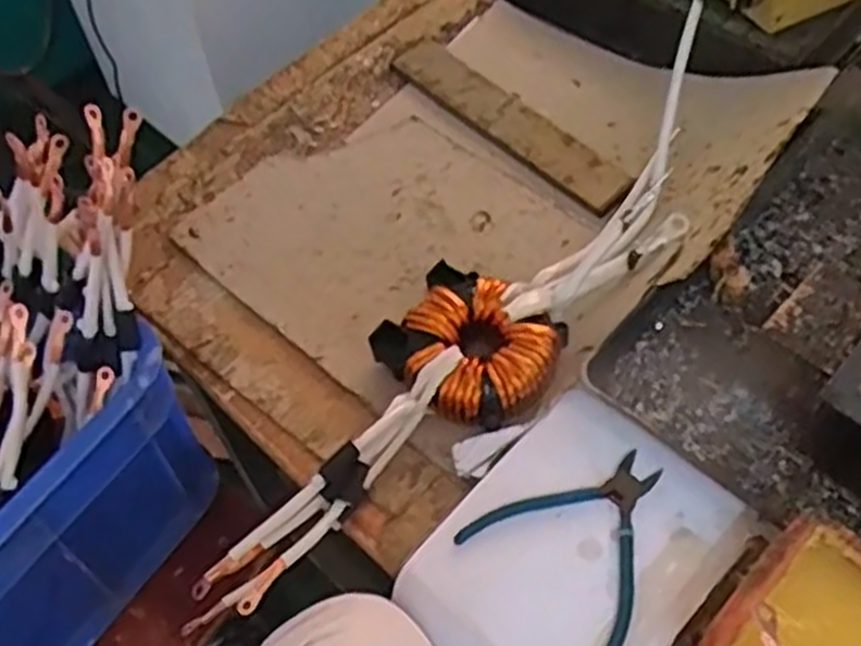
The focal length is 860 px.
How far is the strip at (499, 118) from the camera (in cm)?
85.2
